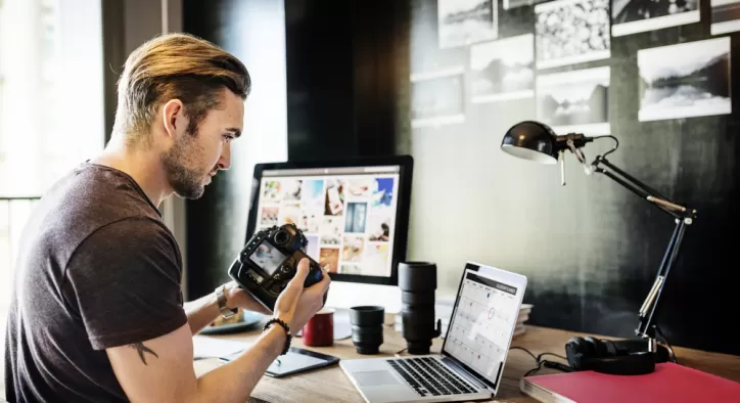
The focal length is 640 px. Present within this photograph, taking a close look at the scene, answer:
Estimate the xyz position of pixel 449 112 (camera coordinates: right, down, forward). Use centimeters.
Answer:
(23, -26, 183)

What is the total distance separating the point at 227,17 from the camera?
2.13 m

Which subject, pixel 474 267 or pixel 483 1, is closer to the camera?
pixel 474 267

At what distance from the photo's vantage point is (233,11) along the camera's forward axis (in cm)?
212

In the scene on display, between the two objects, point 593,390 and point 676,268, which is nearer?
point 593,390

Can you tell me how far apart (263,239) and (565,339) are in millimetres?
754

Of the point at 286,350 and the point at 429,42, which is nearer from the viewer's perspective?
the point at 286,350

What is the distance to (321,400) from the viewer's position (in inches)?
43.3

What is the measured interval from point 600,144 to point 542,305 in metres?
0.44

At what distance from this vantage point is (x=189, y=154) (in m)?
1.08

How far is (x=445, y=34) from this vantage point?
72.1 inches

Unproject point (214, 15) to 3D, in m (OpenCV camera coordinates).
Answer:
(-0.53, -0.63, 2.17)

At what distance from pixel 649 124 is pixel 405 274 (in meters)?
0.66

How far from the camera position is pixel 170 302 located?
0.86 meters

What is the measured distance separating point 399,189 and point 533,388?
1.95ft

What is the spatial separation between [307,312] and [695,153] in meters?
0.91

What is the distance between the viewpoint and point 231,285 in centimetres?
138

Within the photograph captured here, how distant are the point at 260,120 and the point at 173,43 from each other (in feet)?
3.26

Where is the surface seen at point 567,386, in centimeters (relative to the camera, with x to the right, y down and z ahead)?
(33, 31, 106)

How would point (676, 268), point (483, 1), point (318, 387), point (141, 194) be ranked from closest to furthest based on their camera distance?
point (141, 194), point (318, 387), point (676, 268), point (483, 1)

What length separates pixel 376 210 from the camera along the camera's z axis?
5.10 feet

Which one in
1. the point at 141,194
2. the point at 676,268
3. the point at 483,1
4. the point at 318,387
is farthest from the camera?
the point at 483,1

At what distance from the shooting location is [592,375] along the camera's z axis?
1.13 m
